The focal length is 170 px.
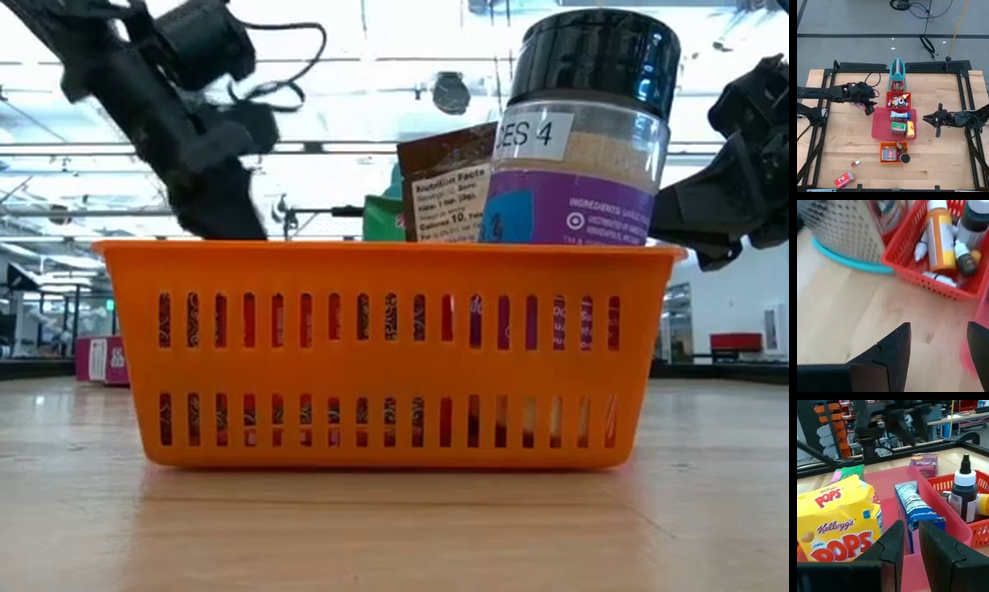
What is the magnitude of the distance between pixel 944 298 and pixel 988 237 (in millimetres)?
101

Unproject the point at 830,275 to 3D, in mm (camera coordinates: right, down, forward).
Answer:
(-87, -30, 264)

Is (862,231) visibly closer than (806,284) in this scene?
Yes

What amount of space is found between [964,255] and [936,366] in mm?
136

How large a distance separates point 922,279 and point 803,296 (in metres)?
0.170

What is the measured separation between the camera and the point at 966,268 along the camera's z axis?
191 millimetres

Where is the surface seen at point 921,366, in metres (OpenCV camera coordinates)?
(0.034, 0.083, 0.199)

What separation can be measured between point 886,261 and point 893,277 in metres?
0.056

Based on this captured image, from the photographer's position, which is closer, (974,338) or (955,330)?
(974,338)

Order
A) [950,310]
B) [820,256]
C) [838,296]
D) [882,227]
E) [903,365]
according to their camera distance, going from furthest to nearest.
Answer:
[820,256]
[838,296]
[950,310]
[882,227]
[903,365]

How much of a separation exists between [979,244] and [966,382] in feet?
0.542

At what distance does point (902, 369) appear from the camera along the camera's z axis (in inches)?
3.14

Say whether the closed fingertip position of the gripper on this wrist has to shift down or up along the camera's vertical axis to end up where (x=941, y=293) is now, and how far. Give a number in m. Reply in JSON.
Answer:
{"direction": "up", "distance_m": 0.023}

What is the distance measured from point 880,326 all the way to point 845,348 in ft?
0.159

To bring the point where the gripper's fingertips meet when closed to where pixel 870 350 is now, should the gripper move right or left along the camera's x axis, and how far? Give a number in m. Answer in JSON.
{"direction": "left", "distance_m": 0.037}

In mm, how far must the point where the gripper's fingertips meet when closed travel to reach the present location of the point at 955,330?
114

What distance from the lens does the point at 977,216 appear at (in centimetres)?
16.6

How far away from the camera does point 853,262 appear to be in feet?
0.825

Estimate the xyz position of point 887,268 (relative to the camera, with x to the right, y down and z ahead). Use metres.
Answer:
(-0.007, -0.038, 0.241)

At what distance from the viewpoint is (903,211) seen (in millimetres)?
202

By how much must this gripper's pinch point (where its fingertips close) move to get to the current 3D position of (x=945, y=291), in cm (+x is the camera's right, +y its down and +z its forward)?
(3.3, -2.5, 8.9)

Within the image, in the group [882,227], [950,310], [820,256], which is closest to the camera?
[882,227]

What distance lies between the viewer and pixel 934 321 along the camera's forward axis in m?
0.215

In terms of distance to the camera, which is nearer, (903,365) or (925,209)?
(903,365)

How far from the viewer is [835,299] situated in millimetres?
249

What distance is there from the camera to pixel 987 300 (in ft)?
0.692

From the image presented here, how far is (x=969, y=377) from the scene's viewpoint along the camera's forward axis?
18.5 centimetres
